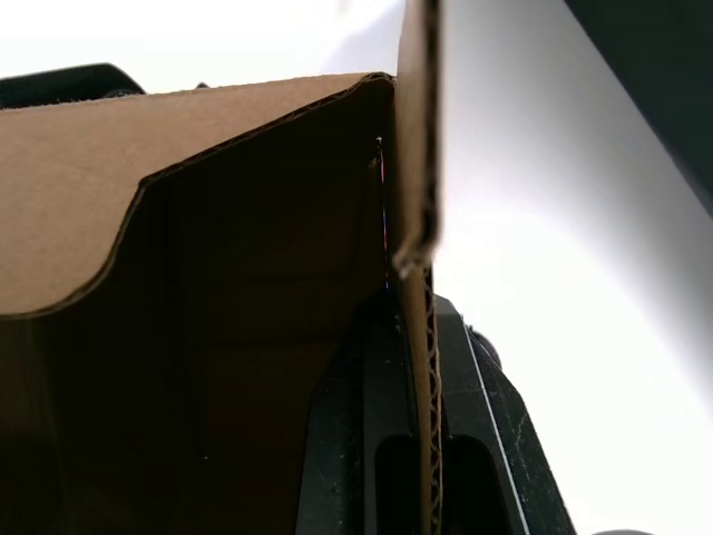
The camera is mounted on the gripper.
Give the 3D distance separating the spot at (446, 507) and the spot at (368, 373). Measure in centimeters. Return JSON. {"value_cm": 2.1}
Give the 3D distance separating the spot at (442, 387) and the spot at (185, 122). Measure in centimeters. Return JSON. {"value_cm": 5.2}
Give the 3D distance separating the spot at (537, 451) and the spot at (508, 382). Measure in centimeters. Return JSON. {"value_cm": 1.1}
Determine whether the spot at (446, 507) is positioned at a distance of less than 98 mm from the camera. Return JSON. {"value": true}
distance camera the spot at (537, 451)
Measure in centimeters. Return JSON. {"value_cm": 6.1}
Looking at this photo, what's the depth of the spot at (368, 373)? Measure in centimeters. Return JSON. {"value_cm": 6.6}
